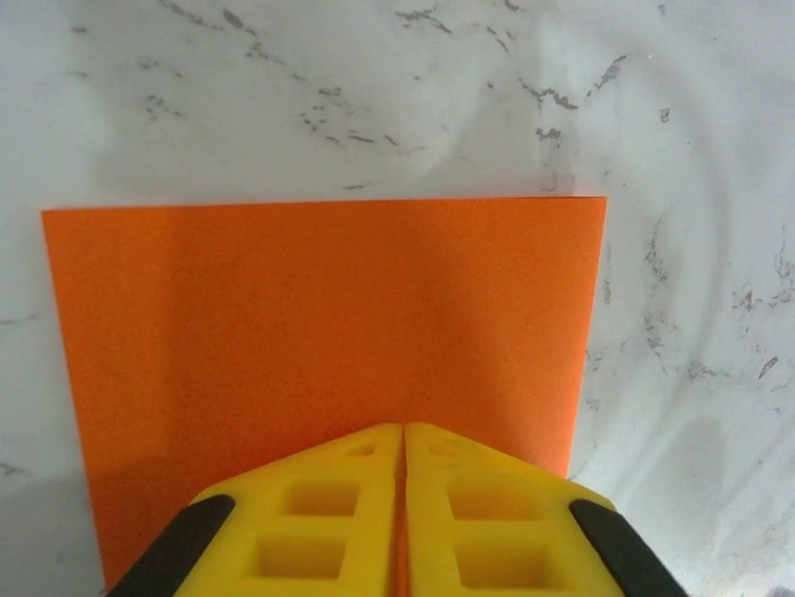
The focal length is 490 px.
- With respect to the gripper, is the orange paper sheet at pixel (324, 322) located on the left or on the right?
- left
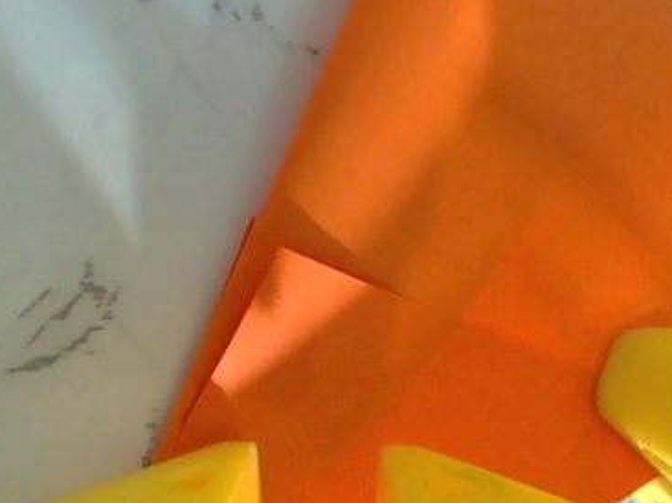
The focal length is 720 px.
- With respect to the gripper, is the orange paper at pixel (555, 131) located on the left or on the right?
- right
